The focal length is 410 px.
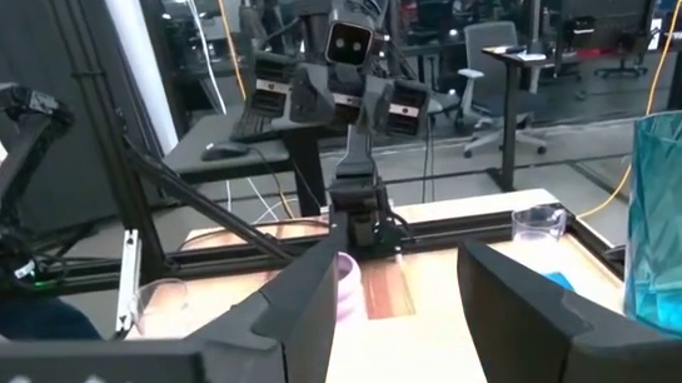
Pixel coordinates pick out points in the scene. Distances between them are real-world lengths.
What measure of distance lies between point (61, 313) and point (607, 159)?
12.781 ft

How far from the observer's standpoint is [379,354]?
324 millimetres

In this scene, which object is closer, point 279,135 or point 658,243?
point 658,243

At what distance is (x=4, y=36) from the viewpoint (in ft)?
7.979

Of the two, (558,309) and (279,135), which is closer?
(558,309)

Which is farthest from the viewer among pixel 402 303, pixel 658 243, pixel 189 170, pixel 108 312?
pixel 189 170

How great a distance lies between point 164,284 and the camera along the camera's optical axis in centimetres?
72.1

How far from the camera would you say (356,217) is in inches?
27.01

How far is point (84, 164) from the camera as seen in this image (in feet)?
9.586

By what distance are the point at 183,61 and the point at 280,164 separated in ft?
9.092

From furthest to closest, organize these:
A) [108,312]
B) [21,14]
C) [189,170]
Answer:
[21,14] > [189,170] > [108,312]

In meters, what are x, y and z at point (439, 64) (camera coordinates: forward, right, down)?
(3.762, 0.942, -1.204)

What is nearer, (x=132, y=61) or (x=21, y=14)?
(x=21, y=14)

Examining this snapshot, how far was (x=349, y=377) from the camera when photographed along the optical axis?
307mm

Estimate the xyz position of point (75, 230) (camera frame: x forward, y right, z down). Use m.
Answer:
(3.074, -1.945, 0.289)

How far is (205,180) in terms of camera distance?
1127 millimetres

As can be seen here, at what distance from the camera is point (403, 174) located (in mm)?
3463

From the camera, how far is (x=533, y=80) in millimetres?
3418

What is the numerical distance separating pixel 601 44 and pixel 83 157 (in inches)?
134.92

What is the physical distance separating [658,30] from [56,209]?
4.039 metres

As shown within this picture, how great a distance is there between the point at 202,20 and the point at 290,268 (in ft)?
12.288

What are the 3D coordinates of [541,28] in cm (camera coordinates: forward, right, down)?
(325.8, 168.1, -137.0)

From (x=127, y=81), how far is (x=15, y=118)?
9.123ft
